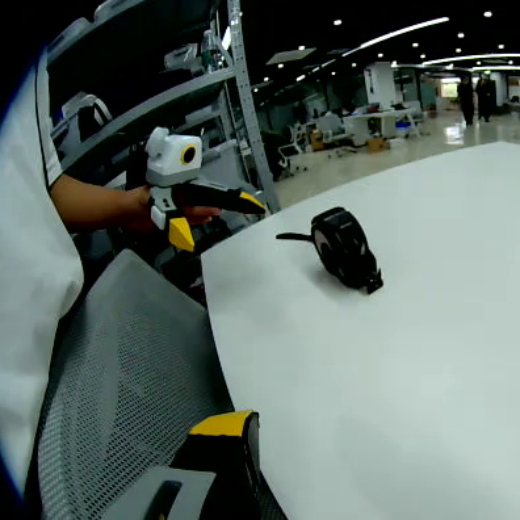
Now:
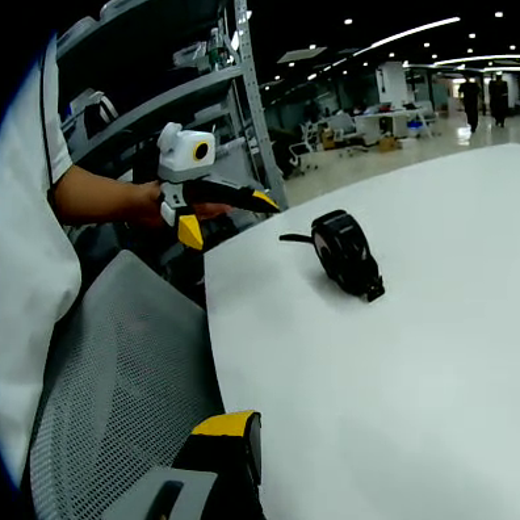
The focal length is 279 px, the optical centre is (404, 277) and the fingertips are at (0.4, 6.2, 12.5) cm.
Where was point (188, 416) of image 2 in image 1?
[192, 413]
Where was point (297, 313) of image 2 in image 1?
[295, 310]
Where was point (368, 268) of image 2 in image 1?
[367, 262]
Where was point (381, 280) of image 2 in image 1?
[380, 274]
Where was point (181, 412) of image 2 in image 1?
[185, 409]
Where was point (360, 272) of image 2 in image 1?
[359, 266]
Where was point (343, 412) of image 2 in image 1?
[342, 411]
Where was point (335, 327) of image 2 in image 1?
[334, 324]
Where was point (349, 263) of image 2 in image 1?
[349, 257]
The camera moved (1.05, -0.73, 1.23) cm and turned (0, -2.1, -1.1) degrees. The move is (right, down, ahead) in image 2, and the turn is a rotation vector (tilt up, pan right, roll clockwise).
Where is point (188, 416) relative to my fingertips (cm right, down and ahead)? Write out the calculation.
In image 1: (192, 413)
Lens distortion: too large to triangulate
Depth: about 18.8 cm
Right of the camera: about -21.4 cm
Down from the camera: about 13.8 cm
Offset = (right, down, depth) - fingertips = (-21.4, 13.8, 18.8) - (0.4, 6.2, 12.5) = (-21.8, 7.6, 6.3) cm
Between the fingers? no
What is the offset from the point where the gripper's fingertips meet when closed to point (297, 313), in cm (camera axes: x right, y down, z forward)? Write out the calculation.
In image 1: (295, 310)
Lens distortion: small
Without the rotation = (295, 310) rotated by (0, 2.1, 1.1) degrees = (306, 308)
Parallax in x = 306 - 297 = 9 px, too small to triangulate
Depth: about 31.6 cm
Right of the camera: about -12.8 cm
Down from the camera: about 4.3 cm
Offset = (right, down, depth) - fingertips = (-12.8, 4.3, 31.6) - (0.4, 6.2, 12.5) = (-13.2, -1.9, 19.1) cm
Between the fingers? no
